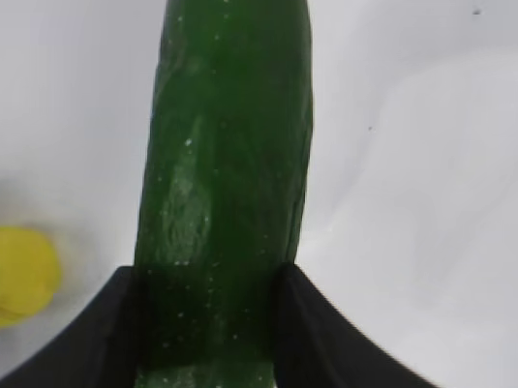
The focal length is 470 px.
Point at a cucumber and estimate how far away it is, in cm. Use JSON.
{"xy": [228, 168], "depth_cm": 10.4}
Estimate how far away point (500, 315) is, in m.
0.232
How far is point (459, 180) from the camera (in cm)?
22.5
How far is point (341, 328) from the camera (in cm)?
8.7
